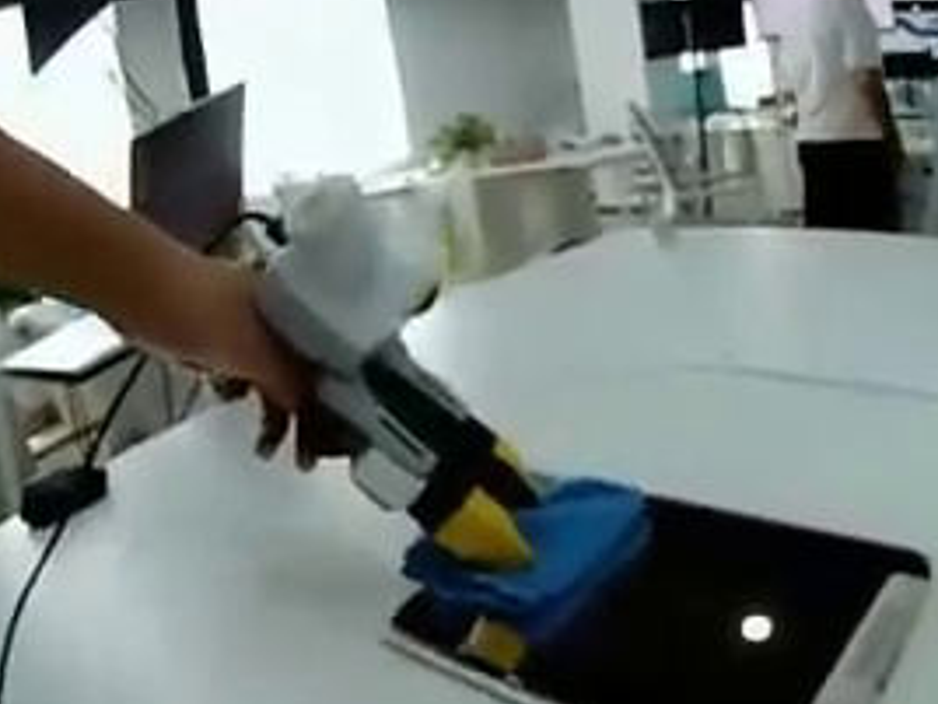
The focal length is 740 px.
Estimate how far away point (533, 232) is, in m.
4.533
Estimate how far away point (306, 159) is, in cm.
449.6
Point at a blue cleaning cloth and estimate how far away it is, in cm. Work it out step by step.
Pixel: (589, 527)
Edge pixels: (452, 606), (643, 510)
Span in the image = sqrt((643 - 452)^2 + (606 - 510)^2) = 214 px
Actual span ≈ 11.1 cm
Depth = focal length * actual span / span in the image = 740 * 11.1 / 214 = 38.4 cm
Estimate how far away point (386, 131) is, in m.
4.937
